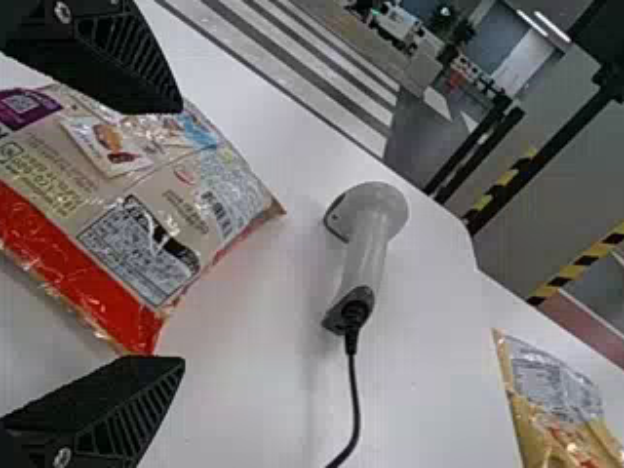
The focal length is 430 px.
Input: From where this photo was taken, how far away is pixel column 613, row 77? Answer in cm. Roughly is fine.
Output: ~121 cm.
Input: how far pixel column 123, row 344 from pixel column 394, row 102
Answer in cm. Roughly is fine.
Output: ~518 cm.
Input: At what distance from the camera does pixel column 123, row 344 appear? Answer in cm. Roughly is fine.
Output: ~23 cm.
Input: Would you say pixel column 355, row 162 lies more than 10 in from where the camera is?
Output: Yes.
